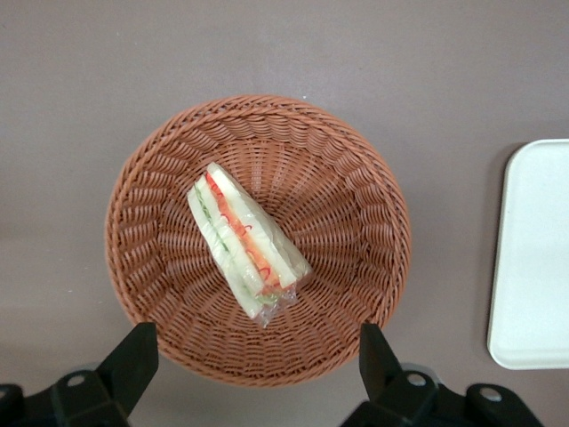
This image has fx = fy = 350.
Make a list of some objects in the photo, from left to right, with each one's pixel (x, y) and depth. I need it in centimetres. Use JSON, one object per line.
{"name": "wrapped sandwich", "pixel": [262, 269], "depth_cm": 26.3}
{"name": "brown wicker basket", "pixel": [329, 190], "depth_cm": 35.5}
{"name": "white plastic tray", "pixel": [529, 326], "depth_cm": 40.4}

